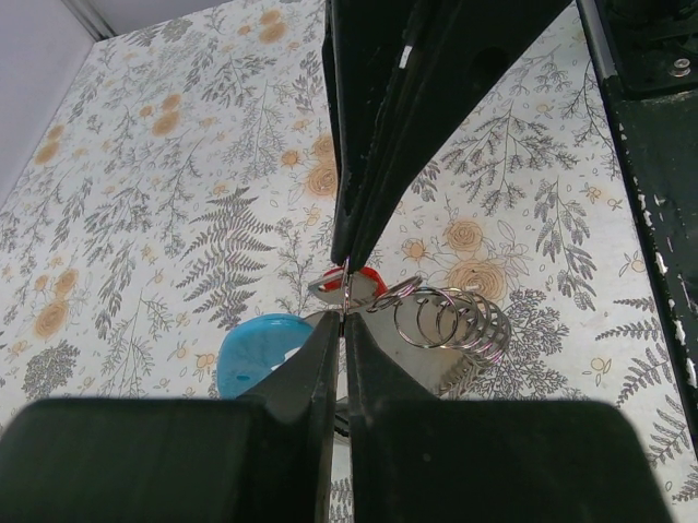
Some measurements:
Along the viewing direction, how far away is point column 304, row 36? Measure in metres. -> 0.524 metres
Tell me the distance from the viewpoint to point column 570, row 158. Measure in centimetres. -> 32.6 centimetres
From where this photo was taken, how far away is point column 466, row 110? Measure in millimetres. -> 99 millimetres
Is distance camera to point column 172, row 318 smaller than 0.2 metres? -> No
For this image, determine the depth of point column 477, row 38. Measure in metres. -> 0.086 metres
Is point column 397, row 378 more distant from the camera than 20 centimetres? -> No
